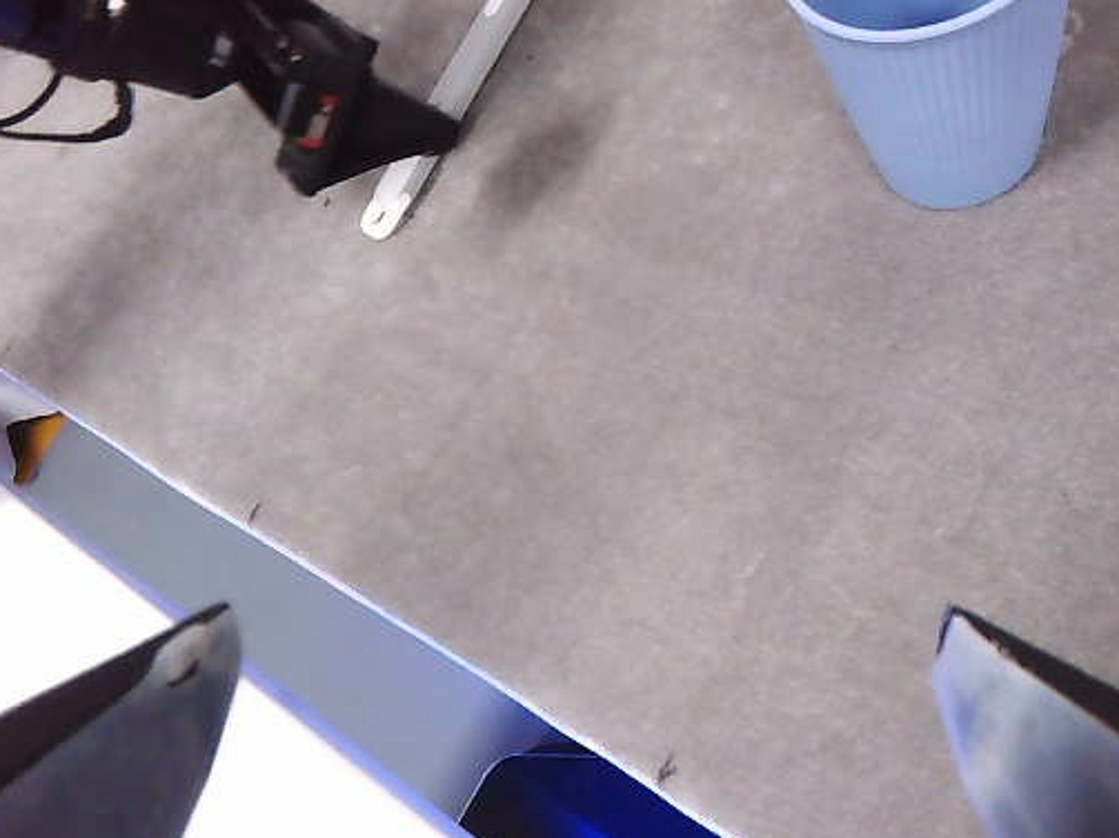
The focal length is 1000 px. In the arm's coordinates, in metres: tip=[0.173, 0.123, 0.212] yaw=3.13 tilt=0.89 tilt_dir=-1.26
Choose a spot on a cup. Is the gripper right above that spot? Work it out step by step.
Cup: pixel (959, 78)
Spot straight below the gripper: (830, 802)
Error right in the picture ≈ 0.067 m
Error up in the picture ≈ 0.181 m
Picture right, in the arm's axes = (cos(yaw), sin(yaw)) = (cos(3.13), sin(3.13)) = (-1.000, 0.012)
Picture up, in the arm's axes = (-sin(yaw), cos(yaw)) = (-0.012, -1.000)
Move = error right · picture right + error up · picture up = 0.067 · (-1.000, 0.012) + 0.181 · (-0.012, -1.000) = (-0.069, -0.180) m
Target = tip + move = (0.173, 0.123) + (-0.069, -0.180) = (0.104, -0.057) m
Distance to move = √((-0.069)² + (-0.180)²) = 0.193 m
Lined up (within 0.02 m)? 0.193 ≥ 0.02, so no
